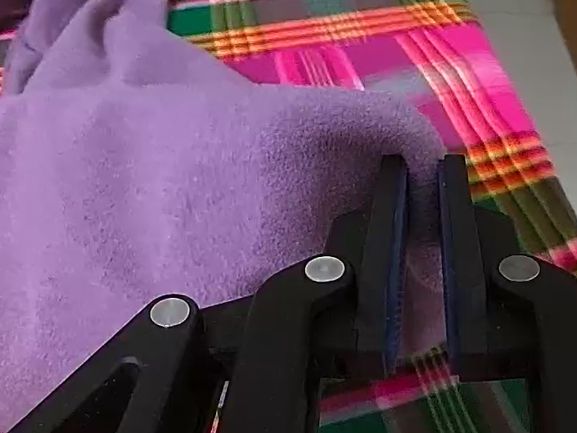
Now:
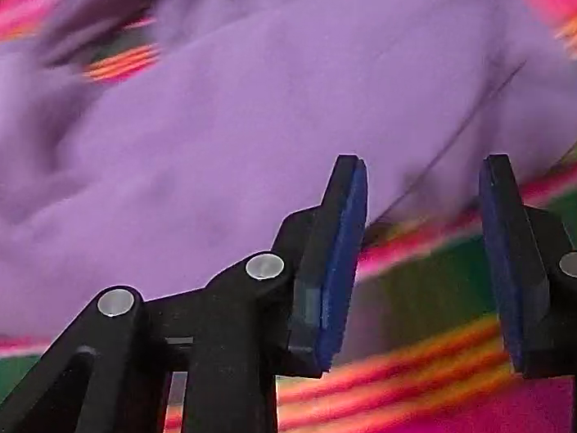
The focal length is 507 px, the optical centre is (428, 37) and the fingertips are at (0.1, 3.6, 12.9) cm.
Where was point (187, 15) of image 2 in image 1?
[50, 41]
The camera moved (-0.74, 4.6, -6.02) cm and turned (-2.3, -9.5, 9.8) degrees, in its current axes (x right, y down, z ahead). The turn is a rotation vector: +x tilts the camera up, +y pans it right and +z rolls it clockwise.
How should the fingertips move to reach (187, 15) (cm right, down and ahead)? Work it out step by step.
In image 1: (50, 41)
Lens distortion: too large to triangulate
Estimated depth ~ 32.6 cm
Right of the camera ~ -16.8 cm
Down from the camera ~ -1.5 cm
Offset = (right, down, depth) - fingertips = (-16.8, -1.5, 32.6) - (0.1, 3.6, 12.9) = (-16.9, -5.1, 19.7) cm
Between the fingers? no
